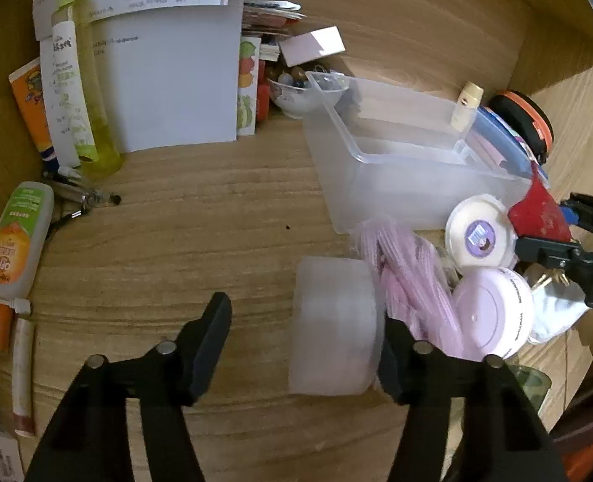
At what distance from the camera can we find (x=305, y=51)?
22.9 centimetres

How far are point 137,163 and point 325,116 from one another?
0.18 meters

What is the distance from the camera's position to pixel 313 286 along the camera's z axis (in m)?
0.11

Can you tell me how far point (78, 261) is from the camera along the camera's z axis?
142 mm

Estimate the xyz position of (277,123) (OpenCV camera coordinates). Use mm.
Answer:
(-23, -138, 283)

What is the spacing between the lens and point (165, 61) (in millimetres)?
166

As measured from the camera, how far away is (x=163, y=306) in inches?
5.43

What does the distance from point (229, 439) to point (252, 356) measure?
0.05 metres

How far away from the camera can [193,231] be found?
0.574 feet

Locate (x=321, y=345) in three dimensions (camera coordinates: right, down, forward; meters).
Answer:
(0.010, 0.040, 0.094)

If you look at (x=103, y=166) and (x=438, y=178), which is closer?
(x=438, y=178)

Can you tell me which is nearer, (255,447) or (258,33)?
(255,447)

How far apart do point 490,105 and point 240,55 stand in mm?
487

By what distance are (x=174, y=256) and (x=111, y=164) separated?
0.13 m

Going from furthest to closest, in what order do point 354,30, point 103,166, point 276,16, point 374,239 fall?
point 354,30, point 103,166, point 276,16, point 374,239

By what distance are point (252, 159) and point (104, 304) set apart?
0.586 ft

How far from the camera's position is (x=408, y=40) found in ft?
0.93

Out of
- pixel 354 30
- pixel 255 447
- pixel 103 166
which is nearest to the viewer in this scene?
pixel 255 447

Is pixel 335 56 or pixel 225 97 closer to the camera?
pixel 225 97

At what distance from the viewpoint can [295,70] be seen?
24.1cm

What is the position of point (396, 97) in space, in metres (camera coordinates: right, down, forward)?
(0.116, -0.164, 0.249)

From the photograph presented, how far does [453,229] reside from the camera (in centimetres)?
18.1
